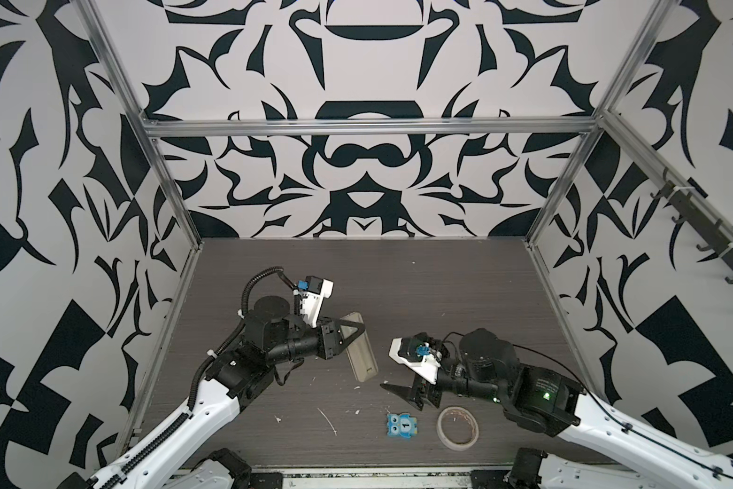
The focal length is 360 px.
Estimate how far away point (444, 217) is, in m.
1.227
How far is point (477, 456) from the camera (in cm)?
80.3
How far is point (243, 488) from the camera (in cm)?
67.0
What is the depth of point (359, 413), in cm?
86.1
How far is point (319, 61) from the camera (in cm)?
83.5
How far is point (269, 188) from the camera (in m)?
1.111
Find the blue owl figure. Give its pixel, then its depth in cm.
(405, 424), 82.8 cm
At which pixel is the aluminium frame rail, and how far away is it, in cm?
(137, 125), 92.3 cm
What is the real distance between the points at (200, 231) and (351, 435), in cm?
85.9
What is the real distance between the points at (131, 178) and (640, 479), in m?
1.233
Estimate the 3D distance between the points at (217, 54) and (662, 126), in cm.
99.4
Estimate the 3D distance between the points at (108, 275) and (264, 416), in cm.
49.8
